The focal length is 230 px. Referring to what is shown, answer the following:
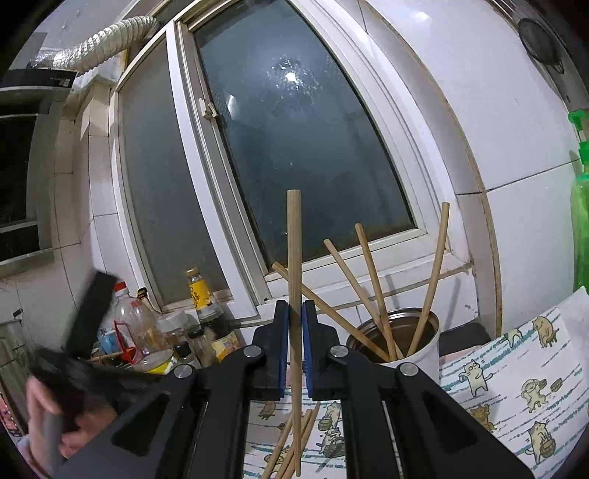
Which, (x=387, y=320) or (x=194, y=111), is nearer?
(x=387, y=320)

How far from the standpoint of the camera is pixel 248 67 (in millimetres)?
456

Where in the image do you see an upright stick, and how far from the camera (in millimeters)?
[294,258], 125 millimeters

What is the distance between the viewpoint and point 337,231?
18.58 inches

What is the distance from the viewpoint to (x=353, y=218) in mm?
457

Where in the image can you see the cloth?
(515, 386)

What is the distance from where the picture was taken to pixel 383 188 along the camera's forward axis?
0.42 metres

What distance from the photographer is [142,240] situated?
2.006 ft

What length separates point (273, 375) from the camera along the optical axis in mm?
70

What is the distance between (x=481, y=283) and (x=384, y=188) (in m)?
0.26

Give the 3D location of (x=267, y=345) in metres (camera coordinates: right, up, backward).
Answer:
(-0.011, -0.039, -0.085)

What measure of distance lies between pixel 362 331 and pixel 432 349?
9.0 centimetres

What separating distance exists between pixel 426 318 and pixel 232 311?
0.39 metres

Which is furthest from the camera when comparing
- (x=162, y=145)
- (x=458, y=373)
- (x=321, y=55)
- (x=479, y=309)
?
(x=162, y=145)

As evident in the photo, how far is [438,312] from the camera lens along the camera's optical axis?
32.2cm

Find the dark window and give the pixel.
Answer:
(294, 147)

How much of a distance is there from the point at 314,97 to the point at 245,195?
28.7 cm

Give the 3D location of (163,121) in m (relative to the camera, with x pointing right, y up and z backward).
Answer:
(-0.394, 0.379, -0.509)

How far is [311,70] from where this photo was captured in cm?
40.8

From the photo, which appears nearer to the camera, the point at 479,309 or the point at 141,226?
the point at 479,309

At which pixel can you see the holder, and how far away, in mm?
(416, 353), 148 mm
